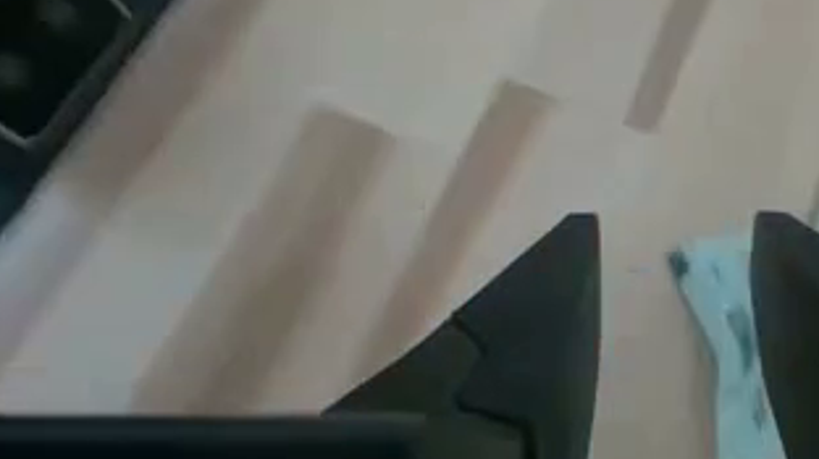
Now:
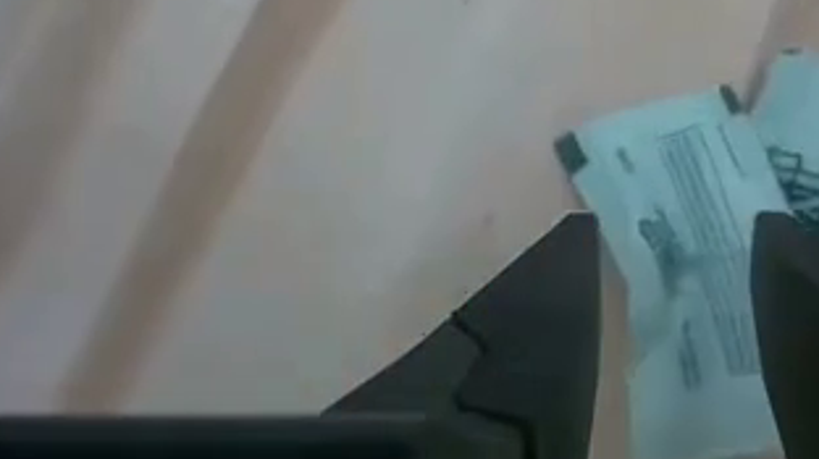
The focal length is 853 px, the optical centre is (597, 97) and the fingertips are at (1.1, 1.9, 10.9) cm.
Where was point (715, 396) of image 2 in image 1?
[774, 436]
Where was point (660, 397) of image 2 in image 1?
[739, 436]
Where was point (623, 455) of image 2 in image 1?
out of view
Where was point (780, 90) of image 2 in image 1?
out of view
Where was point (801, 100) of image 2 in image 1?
out of view
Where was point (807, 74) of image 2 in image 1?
out of view
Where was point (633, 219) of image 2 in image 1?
[723, 313]
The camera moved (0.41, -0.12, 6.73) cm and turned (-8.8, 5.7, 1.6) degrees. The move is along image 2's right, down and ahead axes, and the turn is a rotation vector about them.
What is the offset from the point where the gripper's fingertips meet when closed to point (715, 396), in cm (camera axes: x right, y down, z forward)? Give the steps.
Same point in image 1: (774, 436)
Lens distortion: small
With the camera's turn undone = (774, 436) rotated by (8.8, -5.7, -1.6) degrees = (688, 284)
Shift in y = 284 − 396 = -112 px
Pixels from centre = 284 − 97 = 187 px
Depth = (focal length × move down − pixels from centre × move ahead) ÷ shift = (853 × (-0.12) − 187 × 6.73) ÷ (-112) = (-102.36 − 1258.51) ÷ (-112) = -1360.87 ÷ (-112) = 12.2 cm
Right of the camera = (x − centre x) × depth ÷ focal length = (715 − 597) × 12.2 ÷ 853 = 1.7 cm
Down from the camera = (y − centre y) × depth ÷ focal length = (396 − 97) × 12.2 ÷ 853 = 4.3 cm
From the fingertips = (right, down, depth) − fingertips = (1.7, 4.3, 12.2) − (1.1, 1.9, 10.9) = (0.6, 2.4, 1.3) cm
Between the fingers? no
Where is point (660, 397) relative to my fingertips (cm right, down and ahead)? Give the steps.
Same point in image 1: (739, 436)
Lens distortion: small
With the camera's turn undone = (739, 436) rotated by (8.8, -5.7, -1.6) degrees = (655, 286)
Shift in y = 286 − 397 = -111 px
Pixels from centre = 286 − 97 = 189 px
Depth = (focal length × move down − pixels from centre × move ahead) ÷ shift = (853 × (-0.12) − 189 × 6.73) ÷ (-111) = (-102.36 − 1271.97) ÷ (-111) = -1374.33 ÷ (-111) = 12.4 cm
Right of the camera = (x − centre x) × depth ÷ focal length = (660 − 597) × 12.4 ÷ 853 = 0.9 cm
Down from the camera = (y − centre y) × depth ÷ focal length = (397 − 97) × 12.4 ÷ 853 = 4.4 cm
From the fingertips = (right, down, depth) − fingertips = (0.9, 4.4, 12.4) − (1.1, 1.9, 10.9) = (-0.2, 2.5, 1.5) cm
Between the fingers? no
